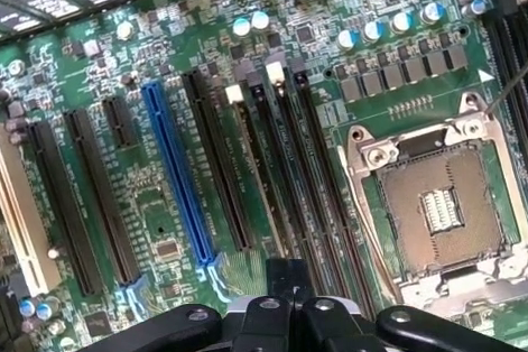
For the CPU socket, the width is 3.0 inches.
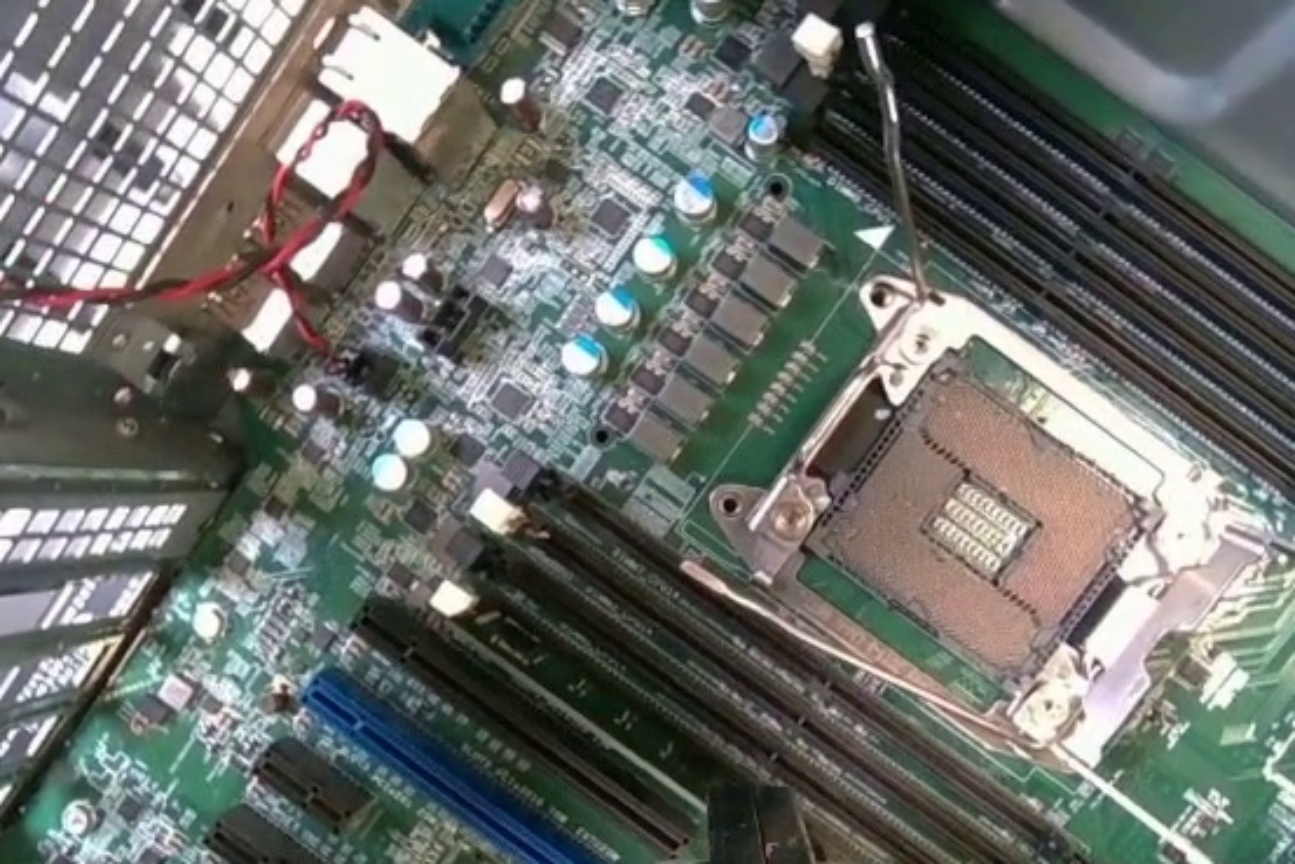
For the bare processor socket, the width is 2.3 inches.
